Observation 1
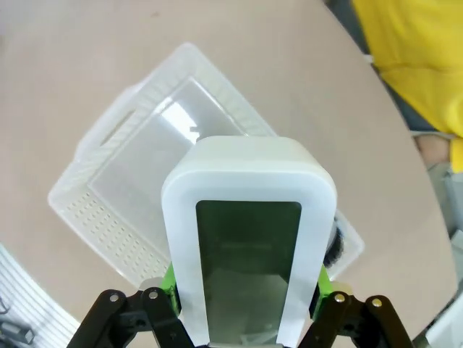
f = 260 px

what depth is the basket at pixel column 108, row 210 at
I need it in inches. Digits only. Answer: 12.1
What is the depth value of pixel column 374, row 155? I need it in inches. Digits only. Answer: 13.4
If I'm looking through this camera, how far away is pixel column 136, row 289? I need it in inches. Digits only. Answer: 13.1
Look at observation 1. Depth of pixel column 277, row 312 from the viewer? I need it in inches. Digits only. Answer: 4.5
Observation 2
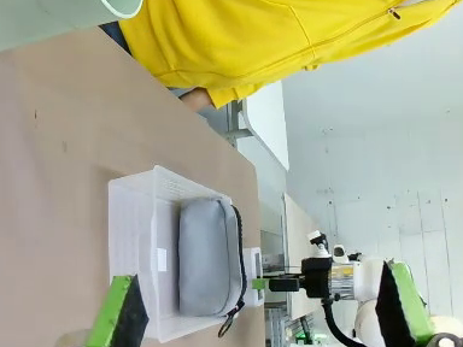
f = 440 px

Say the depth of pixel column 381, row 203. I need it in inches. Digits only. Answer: 126.4
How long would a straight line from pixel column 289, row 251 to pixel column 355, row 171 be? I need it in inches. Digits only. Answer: 60.7
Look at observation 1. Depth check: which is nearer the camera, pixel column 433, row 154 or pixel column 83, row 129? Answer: pixel column 83, row 129
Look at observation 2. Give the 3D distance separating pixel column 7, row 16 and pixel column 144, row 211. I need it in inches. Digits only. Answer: 11.1
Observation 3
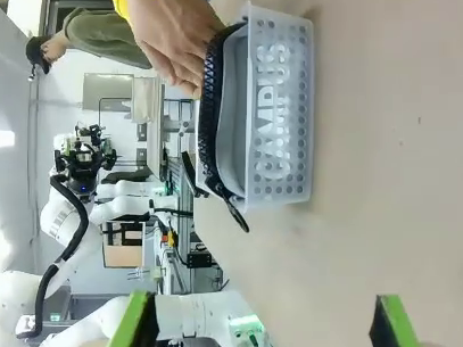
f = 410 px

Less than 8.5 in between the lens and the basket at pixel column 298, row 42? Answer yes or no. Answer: No
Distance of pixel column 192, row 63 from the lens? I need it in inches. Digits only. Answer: 18.4
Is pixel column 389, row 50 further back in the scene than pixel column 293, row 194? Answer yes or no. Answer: No
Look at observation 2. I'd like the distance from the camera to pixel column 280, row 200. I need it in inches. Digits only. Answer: 79.4
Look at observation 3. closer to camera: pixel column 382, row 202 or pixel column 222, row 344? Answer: pixel column 382, row 202
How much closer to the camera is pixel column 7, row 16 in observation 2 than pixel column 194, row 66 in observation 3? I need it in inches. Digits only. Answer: 6.2
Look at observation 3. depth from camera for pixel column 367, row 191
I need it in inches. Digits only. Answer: 12.9
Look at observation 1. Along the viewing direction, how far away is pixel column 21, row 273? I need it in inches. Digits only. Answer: 17.0
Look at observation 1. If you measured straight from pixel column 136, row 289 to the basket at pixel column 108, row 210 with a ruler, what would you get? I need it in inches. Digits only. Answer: 4.8
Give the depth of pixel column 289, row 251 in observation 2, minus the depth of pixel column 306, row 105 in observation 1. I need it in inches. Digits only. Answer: 65.8
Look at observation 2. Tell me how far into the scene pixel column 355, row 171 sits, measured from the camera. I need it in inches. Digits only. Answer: 130.5
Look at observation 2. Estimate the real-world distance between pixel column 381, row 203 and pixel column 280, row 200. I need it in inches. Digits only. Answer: 59.5
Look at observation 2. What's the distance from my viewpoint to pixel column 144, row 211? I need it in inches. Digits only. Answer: 20.4
